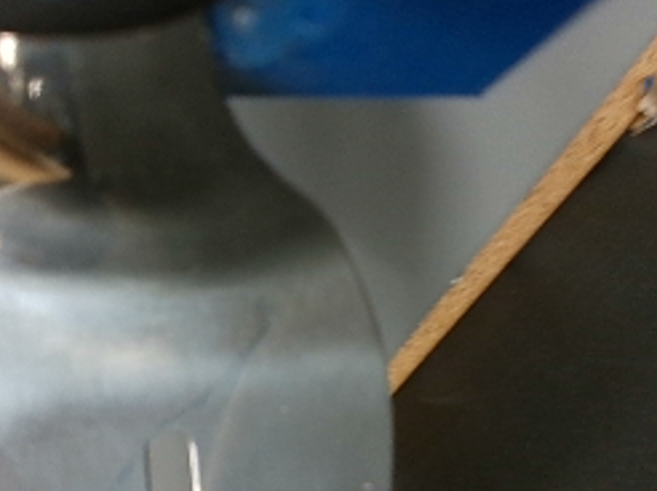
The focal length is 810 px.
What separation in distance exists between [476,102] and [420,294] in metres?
0.031

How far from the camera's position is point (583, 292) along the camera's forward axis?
0.331m

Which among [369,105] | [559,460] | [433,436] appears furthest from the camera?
[433,436]

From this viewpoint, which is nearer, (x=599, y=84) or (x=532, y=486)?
(x=599, y=84)

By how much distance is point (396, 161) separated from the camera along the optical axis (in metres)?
0.118

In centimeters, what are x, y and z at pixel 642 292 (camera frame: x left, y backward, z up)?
(-11.7, -31.1, -1.8)

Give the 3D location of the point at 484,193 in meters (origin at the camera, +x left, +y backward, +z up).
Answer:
(-0.023, -0.123, 0.008)

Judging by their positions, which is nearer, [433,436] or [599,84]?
[599,84]

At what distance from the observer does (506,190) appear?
123 millimetres

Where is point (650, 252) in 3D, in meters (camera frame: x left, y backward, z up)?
(-0.123, -0.318, -0.003)

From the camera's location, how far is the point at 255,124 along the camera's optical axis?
0.371 feet

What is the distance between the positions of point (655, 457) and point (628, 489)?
1.4 cm

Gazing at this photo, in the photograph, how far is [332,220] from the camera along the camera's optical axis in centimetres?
12.1

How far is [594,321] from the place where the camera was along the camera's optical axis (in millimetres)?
321

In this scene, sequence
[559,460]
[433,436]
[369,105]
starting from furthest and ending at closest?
[433,436]
[559,460]
[369,105]

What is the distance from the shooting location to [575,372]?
0.314 meters

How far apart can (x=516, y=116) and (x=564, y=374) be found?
0.219m

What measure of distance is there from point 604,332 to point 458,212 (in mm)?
212

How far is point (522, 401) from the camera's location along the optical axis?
1.068 ft

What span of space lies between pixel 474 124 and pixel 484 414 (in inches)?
9.39

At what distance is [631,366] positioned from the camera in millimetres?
296

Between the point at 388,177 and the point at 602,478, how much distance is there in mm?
201

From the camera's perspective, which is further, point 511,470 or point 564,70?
point 511,470
